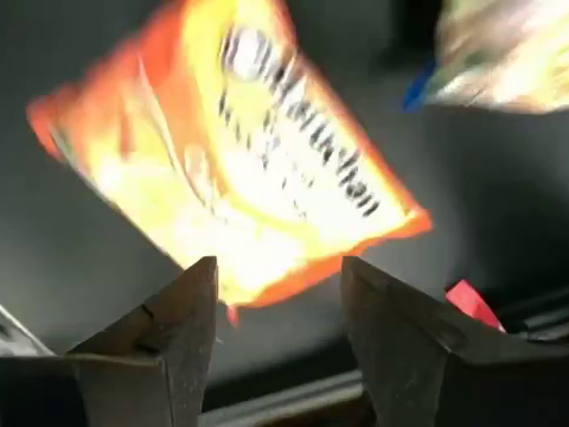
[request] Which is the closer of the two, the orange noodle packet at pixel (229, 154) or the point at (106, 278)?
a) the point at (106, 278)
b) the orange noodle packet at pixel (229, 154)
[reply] b
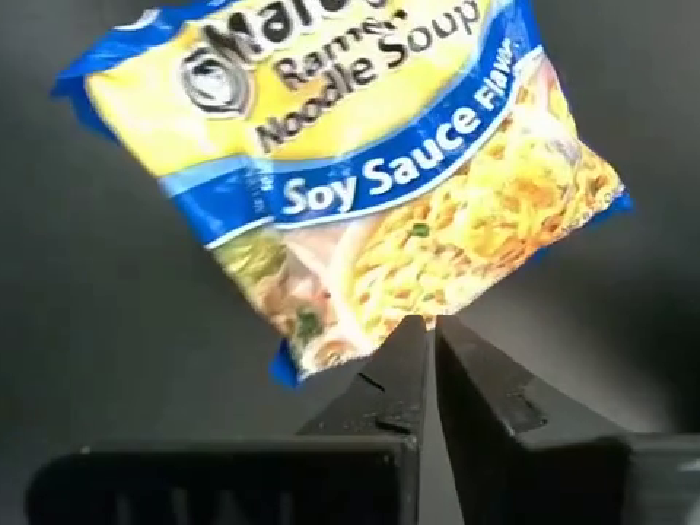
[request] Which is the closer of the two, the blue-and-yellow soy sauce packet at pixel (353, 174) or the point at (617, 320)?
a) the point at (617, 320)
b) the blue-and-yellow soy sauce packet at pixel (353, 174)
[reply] b
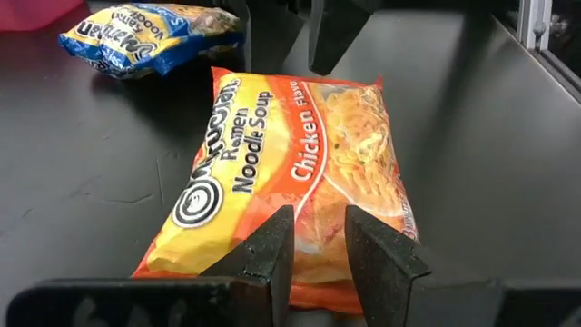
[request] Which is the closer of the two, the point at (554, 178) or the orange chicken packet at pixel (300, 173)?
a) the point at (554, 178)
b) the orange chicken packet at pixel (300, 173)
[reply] b
